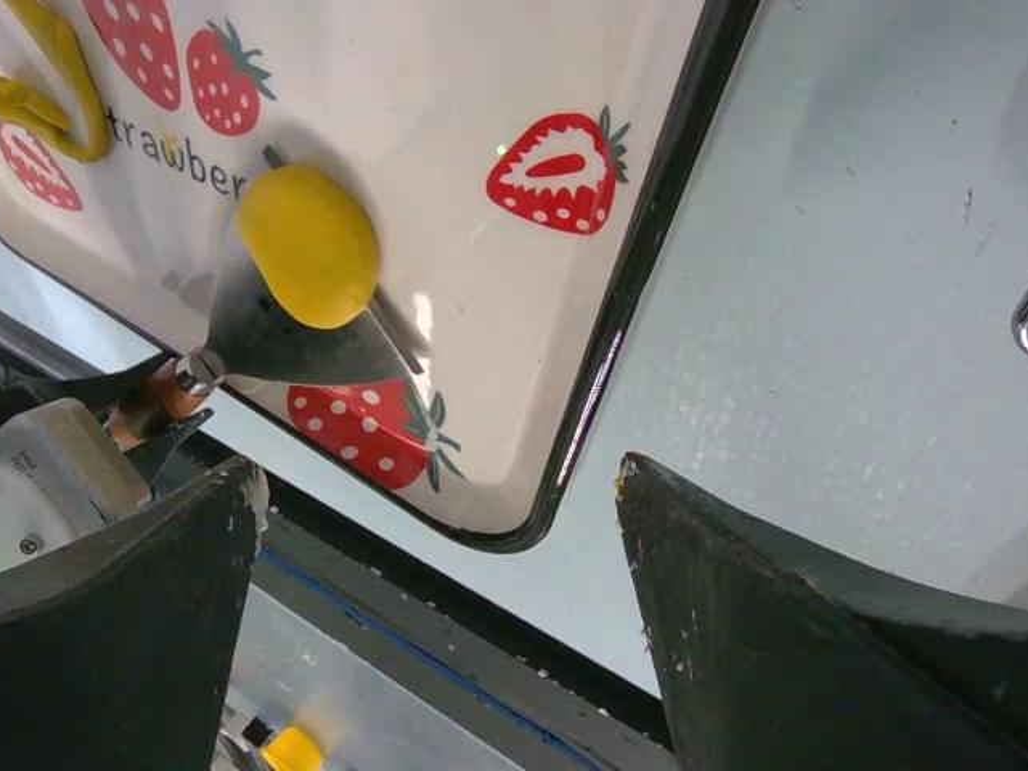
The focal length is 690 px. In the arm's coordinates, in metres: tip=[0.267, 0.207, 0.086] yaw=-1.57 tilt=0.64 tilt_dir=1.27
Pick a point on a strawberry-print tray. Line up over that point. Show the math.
Strawberry-print tray: at (476, 108)
Spot straight below the gripper: (582, 320)
Gap right in the picture ≈ -0.037 m
Gap up in the picture ≈ 0.051 m
Picture right, in the arm's axes = (cos(yaw), sin(yaw)) = (cos(-1.57), sin(-1.57)) = (0.001, -1.000)
Picture up, in the arm's axes = (-sin(yaw), cos(yaw)) = (1.000, 0.001)
Move = gap right · picture right + gap up · picture up = -0.037 · (0.001, -1.000) + 0.051 · (1.000, 0.001) = (0.051, 0.037) m
Target = tip + move = (0.267, 0.207) + (0.051, 0.037) = (0.318, 0.244) m
Length of the move = √(0.051² + 0.037²) = 0.063 m
Lined up before moving (within 0.02 m)? 0.063 ≥ 0.02, so no
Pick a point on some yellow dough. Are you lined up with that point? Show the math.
Yellow dough: at (305, 225)
Spot straight below the gripper: (582, 320)
Gap right in the picture ≈ -0.091 m
Gap up in the picture ≈ 0.008 m
Picture right, in the arm's axes = (cos(yaw), sin(yaw)) = (cos(-1.57), sin(-1.57)) = (0.001, -1.000)
Picture up, in the arm's axes = (-sin(yaw), cos(yaw)) = (1.000, 0.001)
Move = gap right · picture right + gap up · picture up = -0.091 · (0.001, -1.000) + 0.008 · (1.000, 0.001) = (0.008, 0.091) m
Target = tip + move = (0.267, 0.207) + (0.008, 0.091) = (0.275, 0.298) m
Length of the move = √(0.008² + 0.091²) = 0.091 m
Lined up (within 0.02 m)? 0.091 ≥ 0.02, so no
